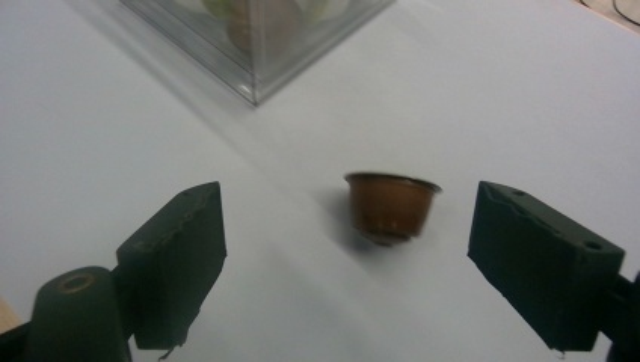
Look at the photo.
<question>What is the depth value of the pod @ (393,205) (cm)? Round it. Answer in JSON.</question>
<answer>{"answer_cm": 17}</answer>
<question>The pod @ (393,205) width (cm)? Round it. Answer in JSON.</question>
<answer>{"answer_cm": 4}</answer>
